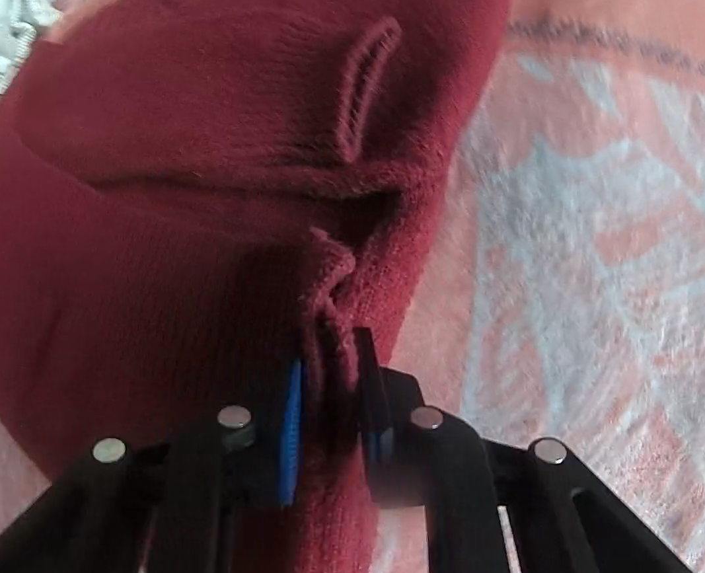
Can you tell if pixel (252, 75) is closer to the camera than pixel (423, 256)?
No
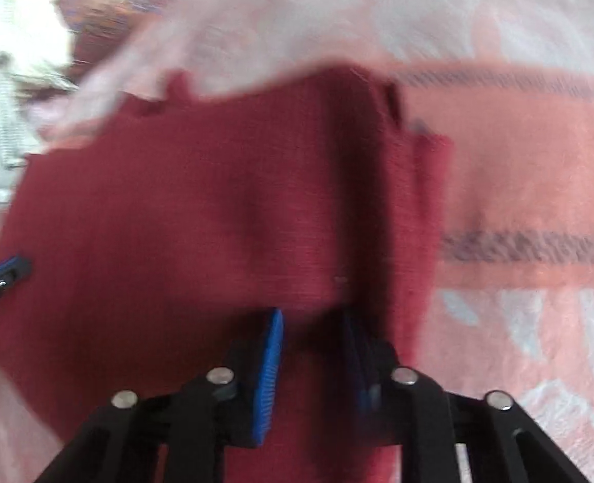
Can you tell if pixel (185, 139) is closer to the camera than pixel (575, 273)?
No
